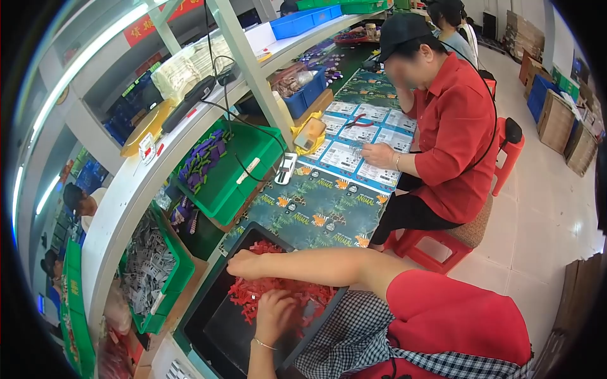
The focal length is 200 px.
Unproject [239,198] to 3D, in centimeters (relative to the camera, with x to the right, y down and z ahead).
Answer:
(-22.2, 3.9, 57.1)

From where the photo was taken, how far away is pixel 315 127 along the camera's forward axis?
2.464ft

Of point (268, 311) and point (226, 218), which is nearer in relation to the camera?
point (268, 311)

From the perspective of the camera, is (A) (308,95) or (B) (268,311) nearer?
(B) (268,311)

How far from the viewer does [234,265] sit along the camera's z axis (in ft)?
1.315

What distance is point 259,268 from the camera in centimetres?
38.6

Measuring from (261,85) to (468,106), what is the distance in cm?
55.6

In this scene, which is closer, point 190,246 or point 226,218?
point 226,218

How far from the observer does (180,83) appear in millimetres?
457

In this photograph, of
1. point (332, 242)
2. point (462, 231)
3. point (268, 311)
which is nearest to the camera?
point (268, 311)

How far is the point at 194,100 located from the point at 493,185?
1726mm

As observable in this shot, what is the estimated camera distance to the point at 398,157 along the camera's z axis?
1.815 ft

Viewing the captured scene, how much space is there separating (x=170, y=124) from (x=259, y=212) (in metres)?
0.398

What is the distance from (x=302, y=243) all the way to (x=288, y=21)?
873 mm

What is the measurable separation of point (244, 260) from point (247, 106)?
72.8 cm

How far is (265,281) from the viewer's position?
45.3cm

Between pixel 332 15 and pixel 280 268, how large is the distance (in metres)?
1.197

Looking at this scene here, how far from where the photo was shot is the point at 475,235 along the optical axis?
1.780 feet

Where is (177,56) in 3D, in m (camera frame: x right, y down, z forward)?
(-0.438, -0.425, 0.418)

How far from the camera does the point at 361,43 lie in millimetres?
1324

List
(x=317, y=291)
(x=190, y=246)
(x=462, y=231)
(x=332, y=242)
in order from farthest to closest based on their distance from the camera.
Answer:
1. (x=190, y=246)
2. (x=462, y=231)
3. (x=332, y=242)
4. (x=317, y=291)

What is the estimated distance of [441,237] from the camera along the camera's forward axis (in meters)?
0.688

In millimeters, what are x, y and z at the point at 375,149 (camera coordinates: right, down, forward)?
(200, -115, 586)
